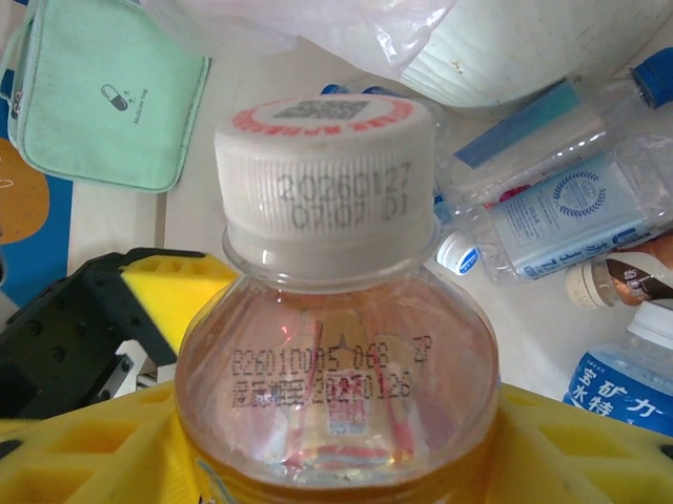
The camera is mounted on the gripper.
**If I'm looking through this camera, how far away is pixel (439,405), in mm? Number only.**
65

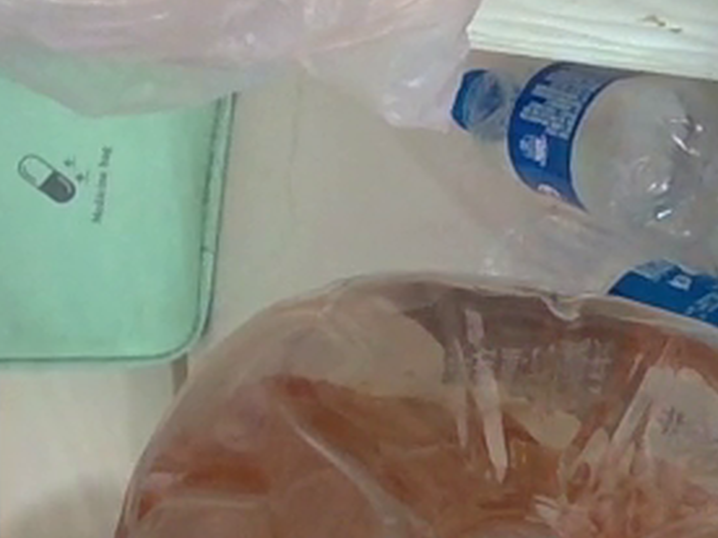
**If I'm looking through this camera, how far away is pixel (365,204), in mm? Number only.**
602

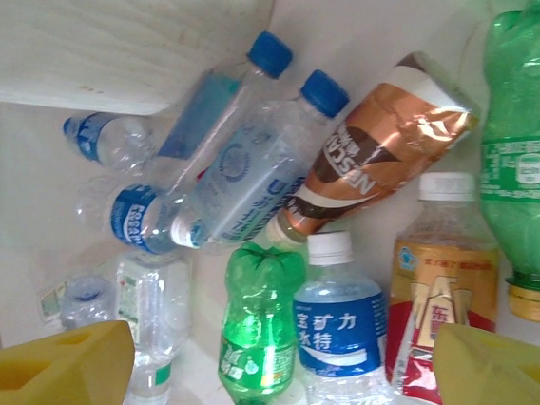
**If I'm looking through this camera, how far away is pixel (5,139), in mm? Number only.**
617

